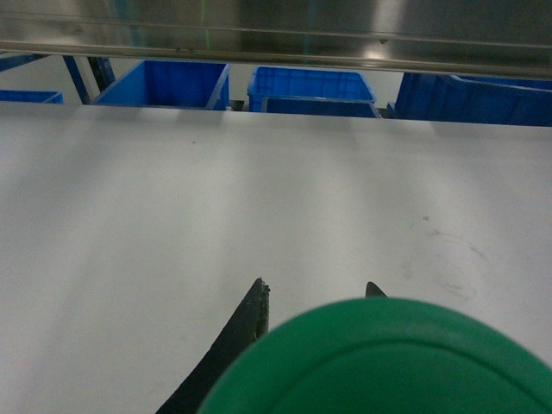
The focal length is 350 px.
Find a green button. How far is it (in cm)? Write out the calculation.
Pixel: (379, 363)
Edges: (241, 354), (532, 354)
Span in the image = 532 - 241 = 291 px
Real span ≈ 4.9 cm
Depth = focal length × real span / span in the image = 350 × 4.9 / 291 = 5.9 cm
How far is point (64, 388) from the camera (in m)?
0.216
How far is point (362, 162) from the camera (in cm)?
38.4
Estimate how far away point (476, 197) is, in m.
0.353
